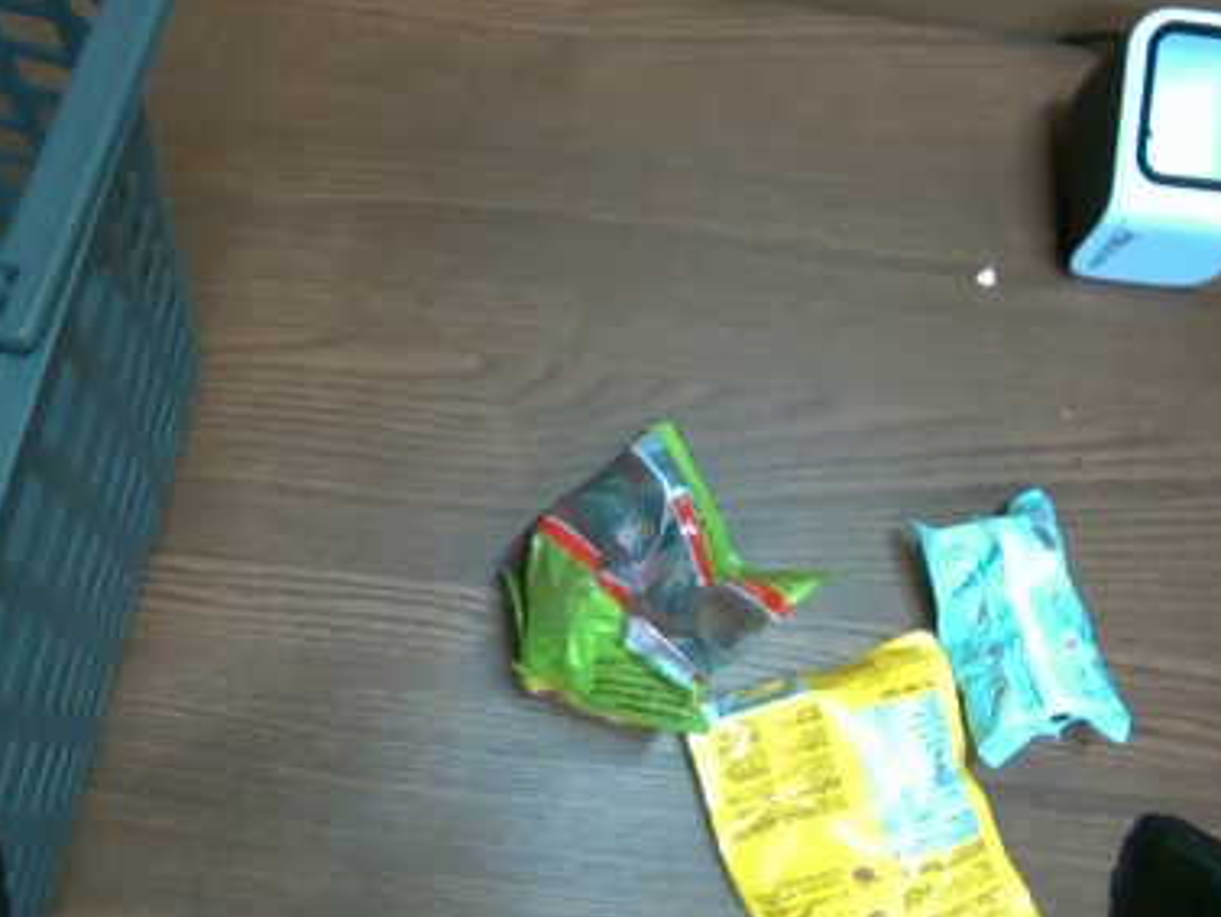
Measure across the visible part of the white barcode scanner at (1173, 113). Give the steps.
Physical size: about 13.9 cm
Opposite edges: (1155, 283), (1185, 12)
Size in the image = sqrt((1185 - 1155)^2 + (283 - 12)^2) = 273 px
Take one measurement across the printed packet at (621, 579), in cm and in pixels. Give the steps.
Physical size: about 10.5 cm
Opposite edges: (549, 509), (713, 670)
Size in the image = sqrt((713 - 549)^2 + (670 - 509)^2) = 230 px
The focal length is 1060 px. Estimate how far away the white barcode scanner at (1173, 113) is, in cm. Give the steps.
Depth = focal length * physical size / size in the image = 1060 * 13.9 / 273 = 54.0 cm
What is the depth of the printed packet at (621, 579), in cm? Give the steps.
Depth = focal length * physical size / size in the image = 1060 * 10.5 / 230 = 48.4 cm
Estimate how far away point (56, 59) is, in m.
0.38
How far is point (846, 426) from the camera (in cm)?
56.1
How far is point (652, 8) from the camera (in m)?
0.63
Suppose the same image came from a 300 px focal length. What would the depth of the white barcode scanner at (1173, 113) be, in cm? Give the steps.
Depth = focal length * physical size / size in the image = 300 * 13.9 / 273 = 15.3 cm
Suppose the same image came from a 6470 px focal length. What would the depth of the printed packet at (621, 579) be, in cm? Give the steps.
Depth = focal length * physical size / size in the image = 6470 * 10.5 / 230 = 295.4 cm
